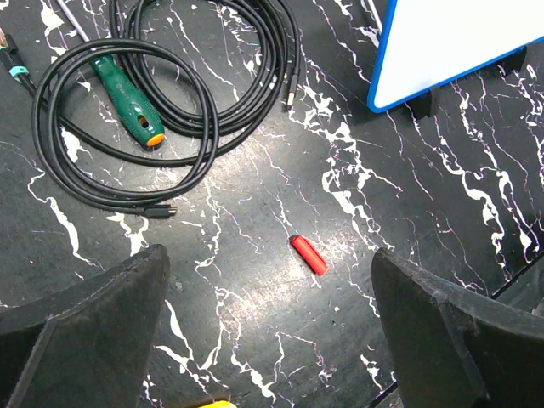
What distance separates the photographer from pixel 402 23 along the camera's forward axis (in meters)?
0.293

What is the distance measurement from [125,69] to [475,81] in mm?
383

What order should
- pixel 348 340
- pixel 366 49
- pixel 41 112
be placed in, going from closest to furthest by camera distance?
pixel 41 112
pixel 348 340
pixel 366 49

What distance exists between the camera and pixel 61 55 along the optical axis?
0.932 feet

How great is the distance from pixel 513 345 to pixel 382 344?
1.086 feet

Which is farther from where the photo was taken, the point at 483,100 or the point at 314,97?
the point at 483,100

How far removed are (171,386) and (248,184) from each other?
18.6cm

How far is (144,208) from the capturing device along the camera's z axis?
0.306m

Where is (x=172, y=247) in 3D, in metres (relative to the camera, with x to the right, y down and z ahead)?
(-0.085, 0.038, 0.318)

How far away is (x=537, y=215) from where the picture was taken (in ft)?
1.424

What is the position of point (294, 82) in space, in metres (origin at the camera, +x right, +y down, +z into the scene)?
(0.021, -0.115, 0.348)

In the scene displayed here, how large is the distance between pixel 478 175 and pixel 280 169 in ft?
0.773

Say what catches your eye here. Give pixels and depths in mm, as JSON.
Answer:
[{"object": "red marker cap", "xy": [308, 255], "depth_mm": 341}, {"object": "green-handled screwdriver", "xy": [126, 93], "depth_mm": 297}]

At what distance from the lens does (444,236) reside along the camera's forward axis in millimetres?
395

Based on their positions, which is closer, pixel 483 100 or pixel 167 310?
pixel 167 310

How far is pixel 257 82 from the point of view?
13.66 inches

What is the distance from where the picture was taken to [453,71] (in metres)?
0.375

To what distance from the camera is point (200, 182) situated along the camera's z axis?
0.330m
